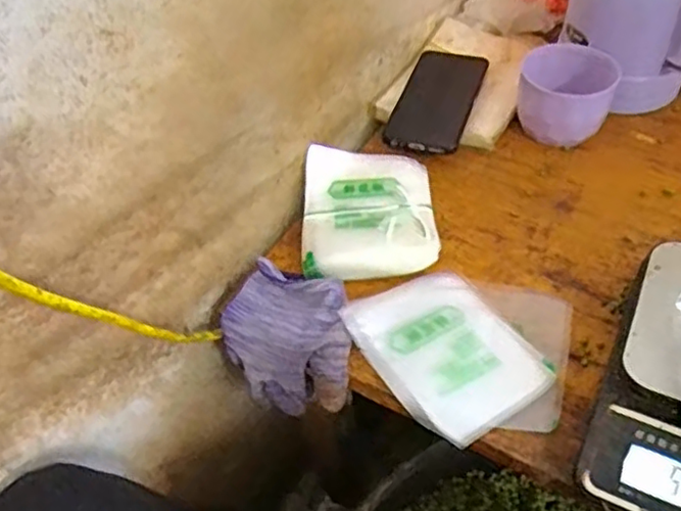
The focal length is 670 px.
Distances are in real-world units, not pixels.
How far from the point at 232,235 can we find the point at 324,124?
16.4cm

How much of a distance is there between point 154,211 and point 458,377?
251 millimetres

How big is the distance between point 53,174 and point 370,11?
36.0 centimetres

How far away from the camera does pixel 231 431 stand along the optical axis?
0.661 metres

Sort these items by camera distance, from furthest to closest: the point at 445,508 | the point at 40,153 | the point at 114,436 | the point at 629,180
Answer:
the point at 629,180
the point at 445,508
the point at 114,436
the point at 40,153

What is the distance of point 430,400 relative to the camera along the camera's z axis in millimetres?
482

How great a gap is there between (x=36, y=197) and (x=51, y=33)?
0.303ft

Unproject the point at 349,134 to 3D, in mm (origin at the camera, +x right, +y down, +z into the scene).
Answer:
(10, -129, 717)

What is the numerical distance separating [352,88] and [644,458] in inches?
17.08

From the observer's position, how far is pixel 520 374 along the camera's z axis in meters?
0.488

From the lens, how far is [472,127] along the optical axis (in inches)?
27.53

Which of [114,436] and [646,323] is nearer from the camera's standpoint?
[646,323]

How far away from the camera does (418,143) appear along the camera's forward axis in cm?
67.5

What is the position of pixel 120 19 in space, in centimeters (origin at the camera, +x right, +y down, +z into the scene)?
(-12.3, -13.2, 37.6)

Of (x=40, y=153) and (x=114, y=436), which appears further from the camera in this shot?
(x=114, y=436)

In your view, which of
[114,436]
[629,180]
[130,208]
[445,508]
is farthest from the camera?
[629,180]

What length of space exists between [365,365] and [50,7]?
318mm

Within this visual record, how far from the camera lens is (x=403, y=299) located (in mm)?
549

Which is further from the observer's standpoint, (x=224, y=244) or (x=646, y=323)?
(x=224, y=244)

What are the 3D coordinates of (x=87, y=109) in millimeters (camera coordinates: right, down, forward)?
(-144, -83, 382)

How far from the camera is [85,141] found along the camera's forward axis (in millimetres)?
393

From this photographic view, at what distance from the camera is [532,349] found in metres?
0.504

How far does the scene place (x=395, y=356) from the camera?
50.9cm
